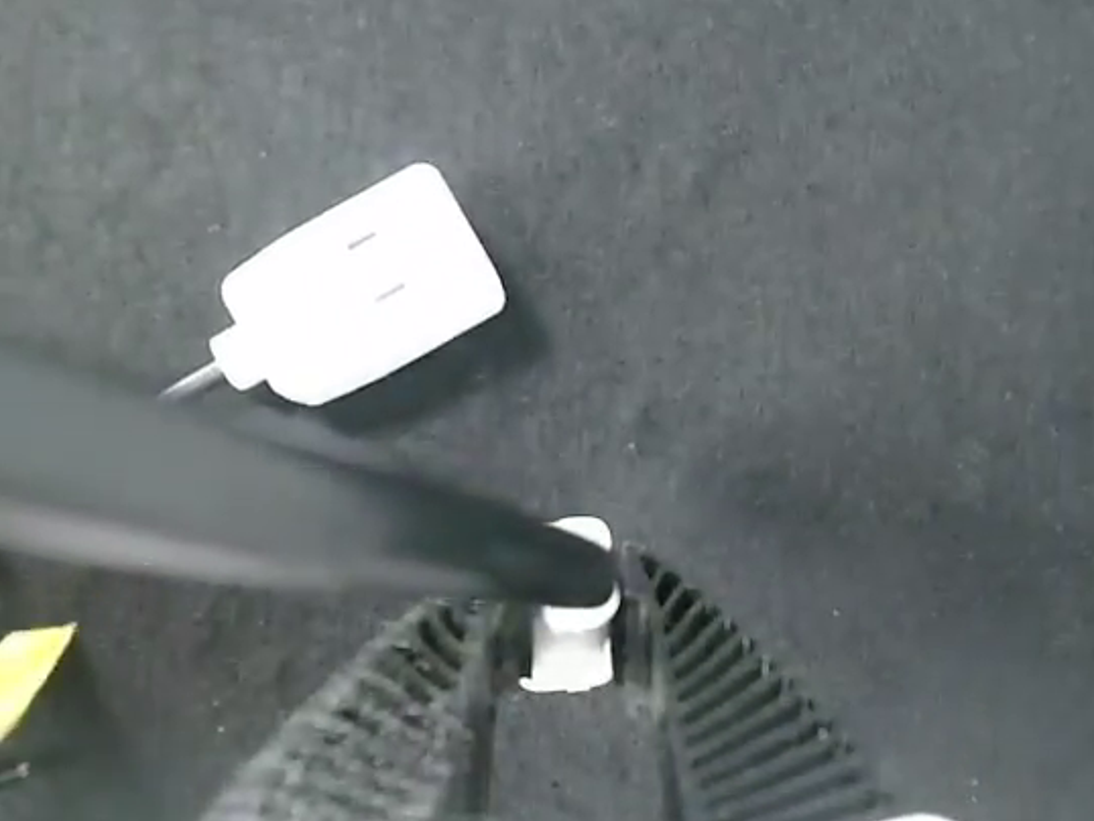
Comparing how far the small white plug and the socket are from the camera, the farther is the socket.
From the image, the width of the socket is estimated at 1.3 inches.
